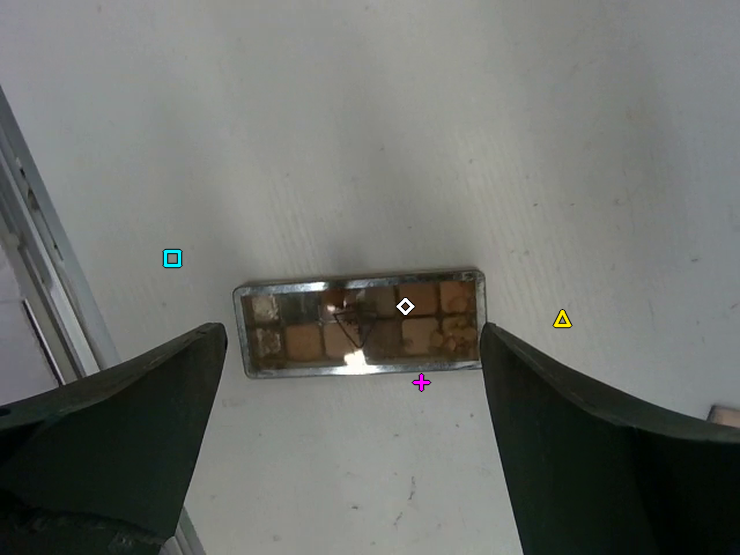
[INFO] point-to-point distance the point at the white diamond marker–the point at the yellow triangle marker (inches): 3.1
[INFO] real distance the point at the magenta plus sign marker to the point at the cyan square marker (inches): 5.9
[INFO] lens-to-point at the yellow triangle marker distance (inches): 9.0
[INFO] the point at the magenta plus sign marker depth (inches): 9.7
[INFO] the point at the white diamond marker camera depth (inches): 9.1
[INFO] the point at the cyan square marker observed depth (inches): 9.7
